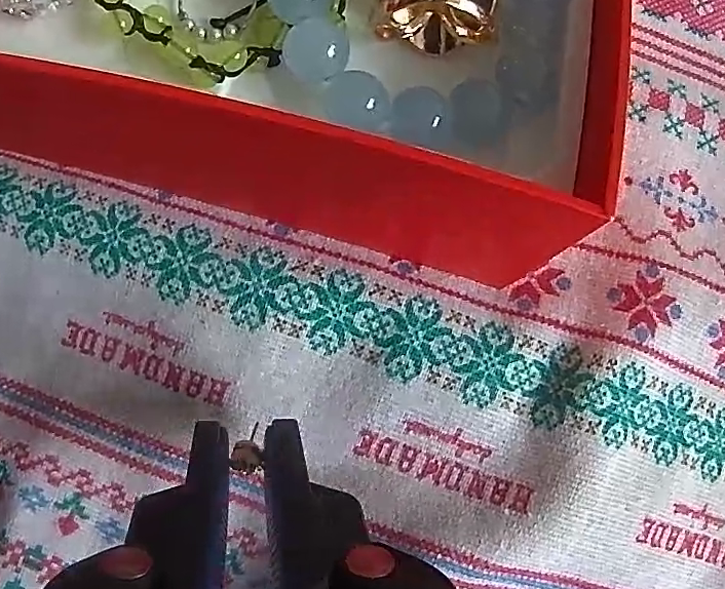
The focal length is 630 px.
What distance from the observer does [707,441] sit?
13.4 cm

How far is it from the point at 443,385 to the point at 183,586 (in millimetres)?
72

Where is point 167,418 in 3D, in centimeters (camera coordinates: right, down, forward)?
(-4.1, 2.7, 13.0)

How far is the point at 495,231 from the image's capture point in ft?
0.34

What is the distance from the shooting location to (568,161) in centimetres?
10.0

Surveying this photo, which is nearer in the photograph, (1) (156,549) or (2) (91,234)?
(1) (156,549)

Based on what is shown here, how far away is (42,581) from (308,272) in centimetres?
9.1

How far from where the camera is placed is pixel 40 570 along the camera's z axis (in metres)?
0.12

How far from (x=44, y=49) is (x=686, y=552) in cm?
17.8

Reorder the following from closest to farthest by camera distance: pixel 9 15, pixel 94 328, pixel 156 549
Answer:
pixel 156 549 < pixel 9 15 < pixel 94 328

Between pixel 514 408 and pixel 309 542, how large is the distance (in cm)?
6.2

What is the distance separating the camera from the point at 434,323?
13.3 centimetres

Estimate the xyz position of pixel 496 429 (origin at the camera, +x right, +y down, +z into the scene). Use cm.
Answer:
(2.9, 2.9, 13.2)

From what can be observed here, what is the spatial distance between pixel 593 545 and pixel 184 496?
0.09m

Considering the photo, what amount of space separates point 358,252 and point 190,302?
3.7cm

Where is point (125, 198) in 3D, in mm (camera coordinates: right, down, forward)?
(-52, -21, 131)

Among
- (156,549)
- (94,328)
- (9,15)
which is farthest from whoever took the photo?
(94,328)

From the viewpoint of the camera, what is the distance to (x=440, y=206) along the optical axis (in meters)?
0.10

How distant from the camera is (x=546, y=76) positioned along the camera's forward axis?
104 mm

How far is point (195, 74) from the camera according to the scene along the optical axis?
0.10 metres

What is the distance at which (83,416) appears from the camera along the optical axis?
0.418 feet

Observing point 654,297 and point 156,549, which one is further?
point 654,297

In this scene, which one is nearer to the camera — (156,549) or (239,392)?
(156,549)
